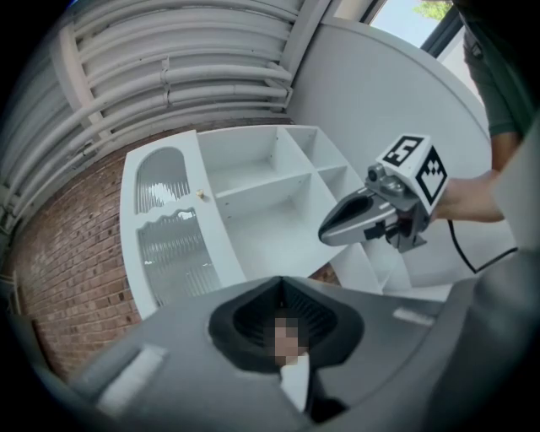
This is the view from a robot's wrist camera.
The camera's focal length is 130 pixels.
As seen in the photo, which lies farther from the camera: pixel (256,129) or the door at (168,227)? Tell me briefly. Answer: Comparing the door at (168,227) and pixel (256,129), the more distant object is pixel (256,129).
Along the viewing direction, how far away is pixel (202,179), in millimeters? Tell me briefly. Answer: The distance from the camera to pixel (202,179) is 344 millimeters.
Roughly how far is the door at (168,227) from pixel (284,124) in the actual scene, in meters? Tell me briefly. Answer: The real-world distance between the door at (168,227) and pixel (284,124) is approximately 1.354 meters.
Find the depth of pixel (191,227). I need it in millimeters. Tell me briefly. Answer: The range from the camera to pixel (191,227) is 305 millimeters.
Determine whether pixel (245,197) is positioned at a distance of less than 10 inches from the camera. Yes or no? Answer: No
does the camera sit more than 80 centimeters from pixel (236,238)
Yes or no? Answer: No
